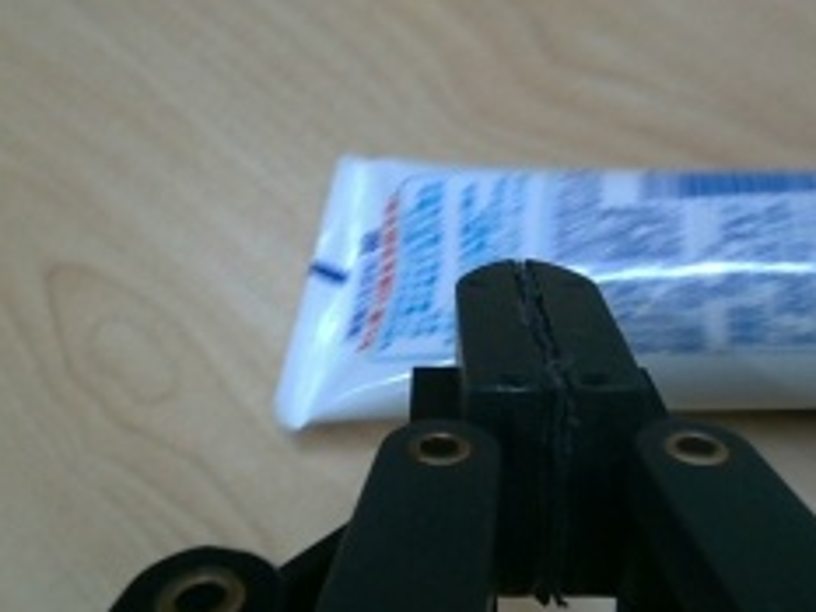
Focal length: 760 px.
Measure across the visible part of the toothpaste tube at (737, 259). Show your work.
Real size ≈ 4.0 cm
Edge pixels: (737, 173), (737, 407)
Size in the image = 407 − 173 = 234 px
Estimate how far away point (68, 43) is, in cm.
20.5
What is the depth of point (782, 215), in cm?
12.4
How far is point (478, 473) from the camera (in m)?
0.067
